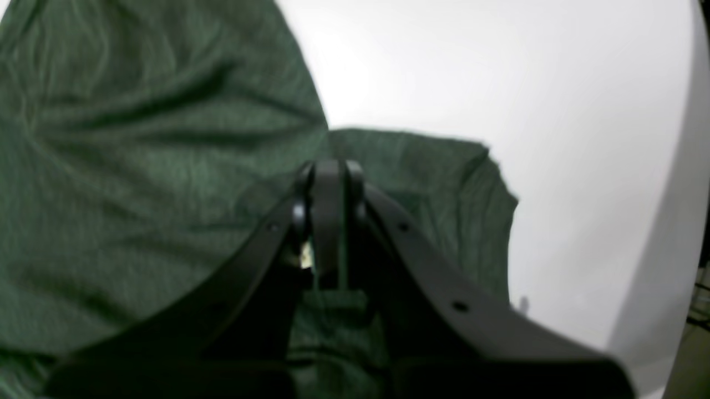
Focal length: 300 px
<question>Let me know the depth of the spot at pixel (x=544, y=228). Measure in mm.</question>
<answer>Approx. 171 mm</answer>
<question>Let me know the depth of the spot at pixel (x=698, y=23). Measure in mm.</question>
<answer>Approx. 156 mm</answer>
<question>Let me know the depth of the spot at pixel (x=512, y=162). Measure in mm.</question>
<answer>Approx. 164 mm</answer>
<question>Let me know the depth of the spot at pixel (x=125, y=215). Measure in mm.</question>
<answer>Approx. 145 mm</answer>
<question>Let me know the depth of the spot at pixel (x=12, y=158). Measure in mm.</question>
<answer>Approx. 137 mm</answer>
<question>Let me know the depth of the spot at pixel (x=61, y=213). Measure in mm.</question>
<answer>Approx. 143 mm</answer>
